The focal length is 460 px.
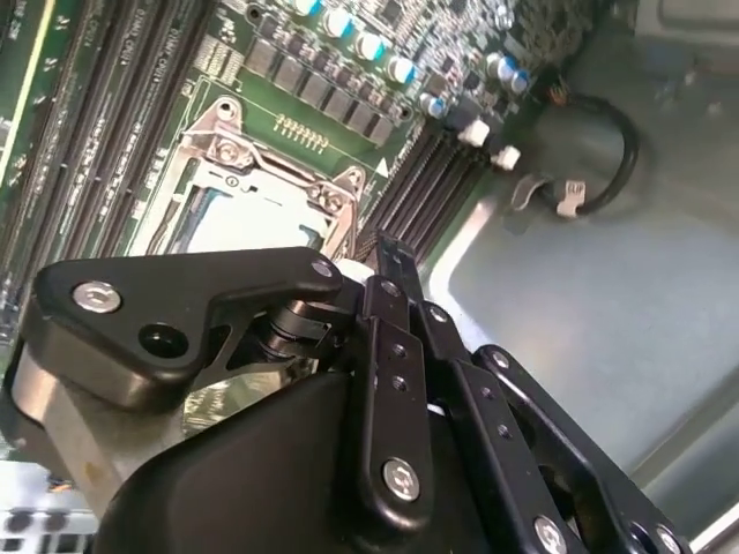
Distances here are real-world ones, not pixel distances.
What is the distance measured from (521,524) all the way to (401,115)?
0.157 m

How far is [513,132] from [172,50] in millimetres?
142

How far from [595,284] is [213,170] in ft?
0.475

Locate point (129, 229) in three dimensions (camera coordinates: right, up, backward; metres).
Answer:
(-0.090, 0.018, -0.171)

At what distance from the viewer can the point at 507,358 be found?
0.118 meters

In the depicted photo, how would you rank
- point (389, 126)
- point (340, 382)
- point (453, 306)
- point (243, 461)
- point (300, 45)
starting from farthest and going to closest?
1. point (453, 306)
2. point (389, 126)
3. point (300, 45)
4. point (340, 382)
5. point (243, 461)

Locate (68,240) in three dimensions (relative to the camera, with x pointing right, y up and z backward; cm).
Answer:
(-10.9, 1.3, -16.5)

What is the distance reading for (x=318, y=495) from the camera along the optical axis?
6.3 centimetres

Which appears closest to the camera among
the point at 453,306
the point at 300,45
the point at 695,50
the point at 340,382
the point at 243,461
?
the point at 243,461

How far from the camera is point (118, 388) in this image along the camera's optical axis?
6.3 centimetres

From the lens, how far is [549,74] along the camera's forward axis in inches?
7.70

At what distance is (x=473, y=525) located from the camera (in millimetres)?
69

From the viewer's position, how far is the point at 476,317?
0.672 feet

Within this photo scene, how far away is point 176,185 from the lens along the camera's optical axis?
0.168m

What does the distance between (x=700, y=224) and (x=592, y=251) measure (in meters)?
0.035

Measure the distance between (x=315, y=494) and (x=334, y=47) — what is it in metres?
0.150

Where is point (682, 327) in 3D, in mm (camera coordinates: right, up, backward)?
(95, -15, -137)

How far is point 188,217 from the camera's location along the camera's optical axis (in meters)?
0.174

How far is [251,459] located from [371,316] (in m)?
0.046

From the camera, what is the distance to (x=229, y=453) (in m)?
0.062

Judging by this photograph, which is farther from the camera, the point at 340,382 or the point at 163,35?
the point at 163,35

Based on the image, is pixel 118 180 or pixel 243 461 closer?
pixel 243 461

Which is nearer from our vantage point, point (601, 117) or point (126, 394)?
point (126, 394)
